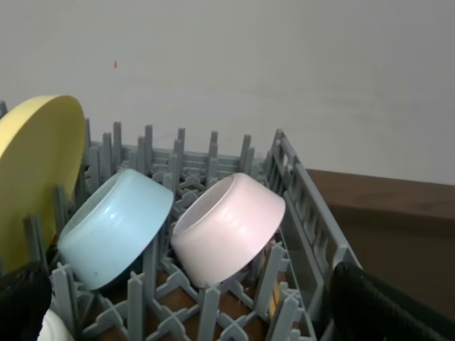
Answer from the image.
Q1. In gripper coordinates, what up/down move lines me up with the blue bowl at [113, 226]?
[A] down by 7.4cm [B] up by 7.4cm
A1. [A] down by 7.4cm

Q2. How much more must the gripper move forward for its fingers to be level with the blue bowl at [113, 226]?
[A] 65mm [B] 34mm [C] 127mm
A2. [C] 127mm

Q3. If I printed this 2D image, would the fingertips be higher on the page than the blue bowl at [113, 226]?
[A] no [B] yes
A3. [A] no

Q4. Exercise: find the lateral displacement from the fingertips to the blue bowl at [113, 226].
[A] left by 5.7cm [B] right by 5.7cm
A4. [A] left by 5.7cm

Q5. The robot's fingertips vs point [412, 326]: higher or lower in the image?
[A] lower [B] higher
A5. [B] higher

